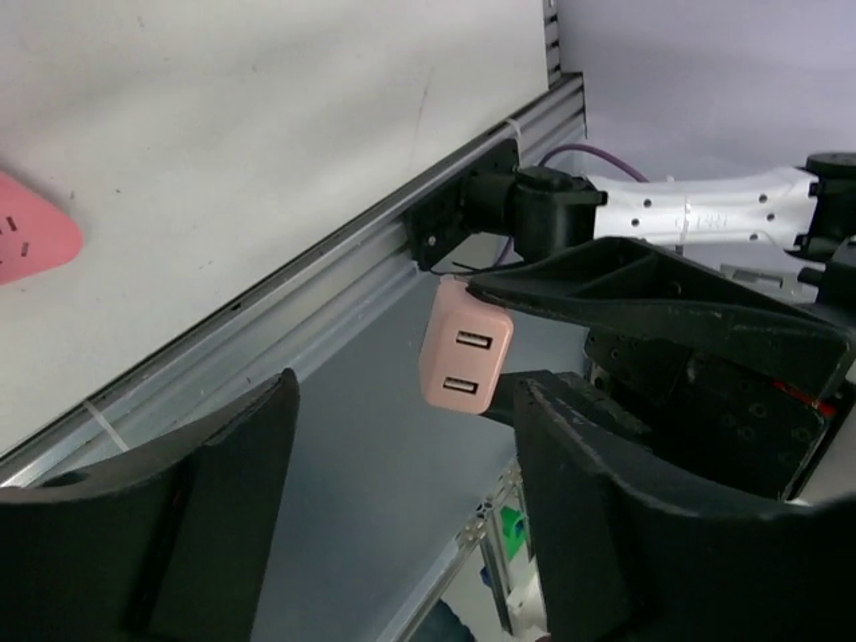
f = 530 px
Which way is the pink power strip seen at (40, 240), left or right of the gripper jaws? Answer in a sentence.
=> It's left for the pink power strip seen at (40, 240).
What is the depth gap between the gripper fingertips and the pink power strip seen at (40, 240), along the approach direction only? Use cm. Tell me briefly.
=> Around 11.7 centimeters to go.
